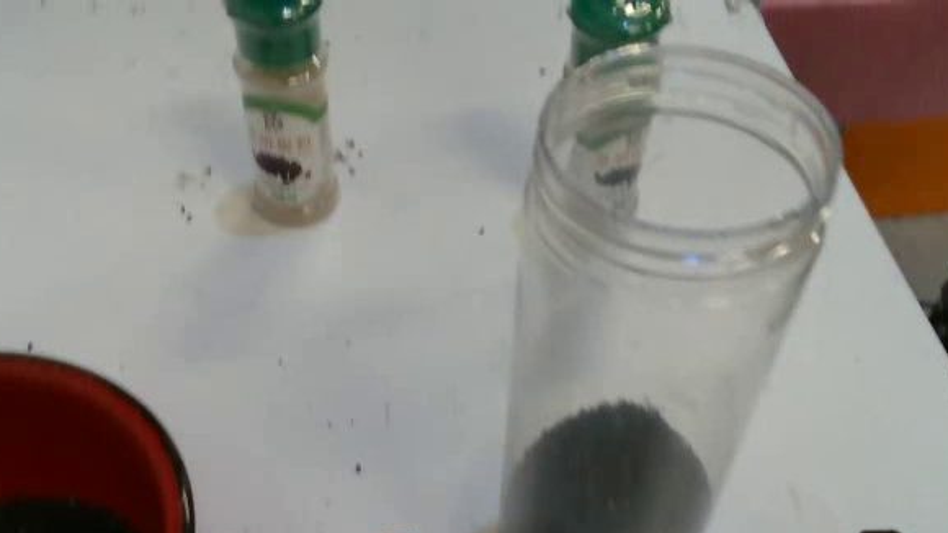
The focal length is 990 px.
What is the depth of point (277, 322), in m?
0.412
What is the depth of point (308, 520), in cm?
35.3
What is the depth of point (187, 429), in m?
0.379
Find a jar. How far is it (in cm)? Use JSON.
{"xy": [654, 303], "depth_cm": 19.9}
